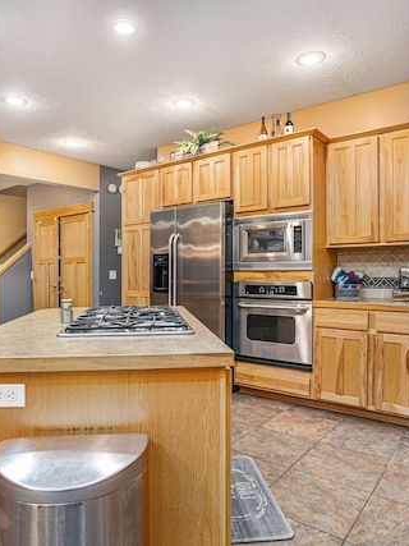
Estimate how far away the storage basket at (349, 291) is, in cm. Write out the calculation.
Edge pixels: (334, 290), (360, 290)
True size ≈ 21.8 cm
Size in the image = 360 - 334 = 26 px
Focal length ≈ 400 px
Distance from the camera = focal length * true size / size in the image = 400 * 21.8 / 26 = 335.4 cm
